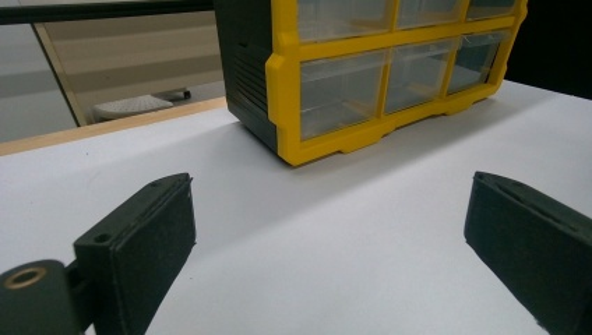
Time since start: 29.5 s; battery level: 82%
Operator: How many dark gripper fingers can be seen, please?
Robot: There are two gripper fingers.
Operator: I want to know how far the cabinet at pixel (390,77) is from the camera.
Robot: Depth: 342 mm.
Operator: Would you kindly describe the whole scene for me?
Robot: A black and yellow storage unit with clear plastic drawers stands on a white tabletop. Dark gripper fingers reach in from the left and right edges, and the table surface between them is empty.
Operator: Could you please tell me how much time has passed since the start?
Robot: 29.5 s
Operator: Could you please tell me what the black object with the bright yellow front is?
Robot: A small drawer organizer
Operator: Between the spot at (302,74) and the spot at (457,45), what's closest to the camera?
Robot: The spot at (302,74) is the nearer one.
